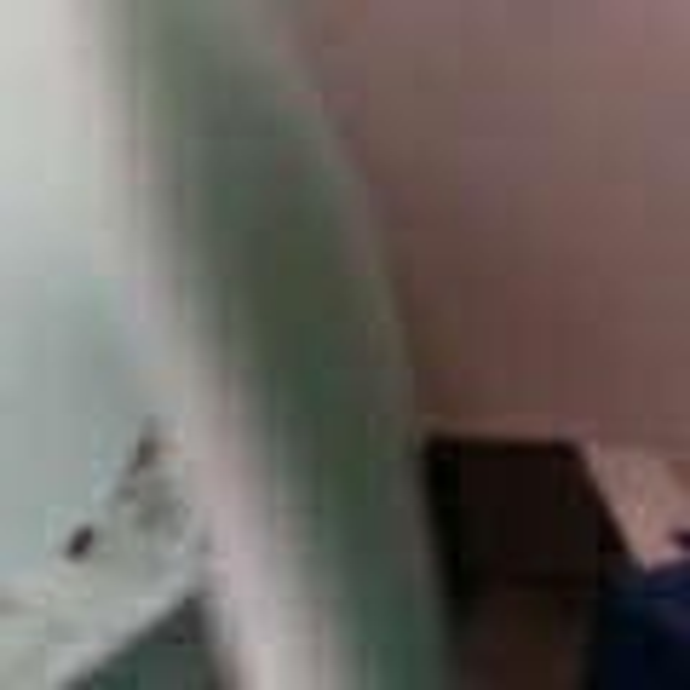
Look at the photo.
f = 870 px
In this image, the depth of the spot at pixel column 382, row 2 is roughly 0.09 m.
